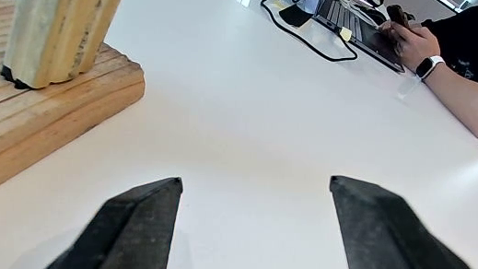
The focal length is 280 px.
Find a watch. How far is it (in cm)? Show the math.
Position in the image: (428, 64)
Edge pixels: (418, 74), (440, 56)
Size in pixels = √((440 - 418)² + (74 - 56)²) = 28 px
Actual size ≈ 6.1 cm
Distance = focal length × actual size / size in pixels = 280 × 6.1 / 28 = 61.0 cm
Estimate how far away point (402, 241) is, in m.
0.061
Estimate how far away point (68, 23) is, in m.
0.116
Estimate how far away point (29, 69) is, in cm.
12.0
